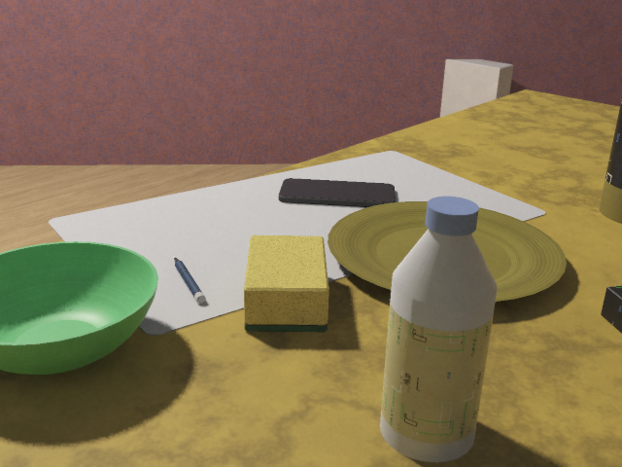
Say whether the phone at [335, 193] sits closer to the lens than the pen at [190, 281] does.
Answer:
no
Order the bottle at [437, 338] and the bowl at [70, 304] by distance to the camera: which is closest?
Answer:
bottle
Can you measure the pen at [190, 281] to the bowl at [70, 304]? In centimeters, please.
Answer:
10.6
